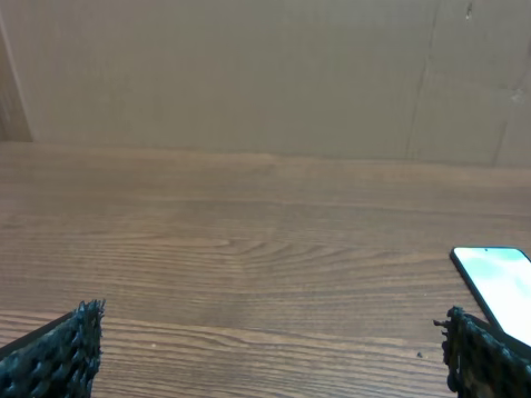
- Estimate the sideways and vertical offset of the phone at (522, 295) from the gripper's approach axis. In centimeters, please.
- Move the gripper 22.5 cm to the right and 15.0 cm down.
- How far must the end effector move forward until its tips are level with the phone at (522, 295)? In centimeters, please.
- About 18.7 cm, forward only.
